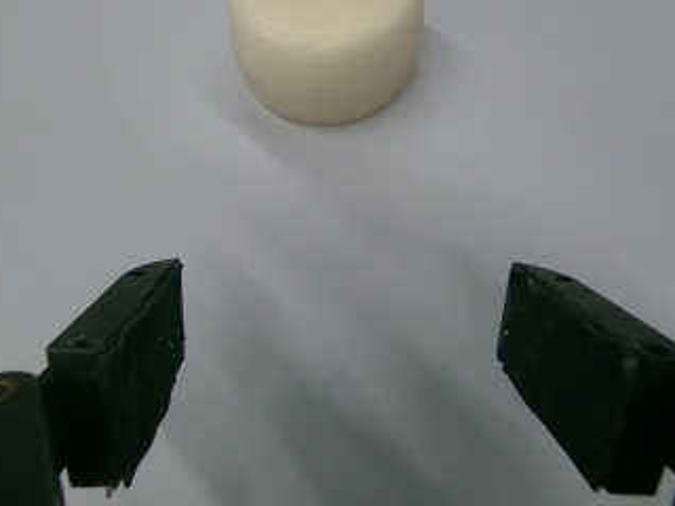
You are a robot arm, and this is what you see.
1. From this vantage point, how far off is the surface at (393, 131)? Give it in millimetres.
About 159 millimetres from the camera.
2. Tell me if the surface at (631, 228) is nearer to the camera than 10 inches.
Yes.
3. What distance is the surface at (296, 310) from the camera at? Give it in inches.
It's about 5.2 inches away.
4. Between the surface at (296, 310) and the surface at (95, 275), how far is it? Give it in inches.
Just about 2.6 inches.
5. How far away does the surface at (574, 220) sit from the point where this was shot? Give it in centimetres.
14.2 centimetres.
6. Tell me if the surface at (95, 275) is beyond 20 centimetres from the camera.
No.
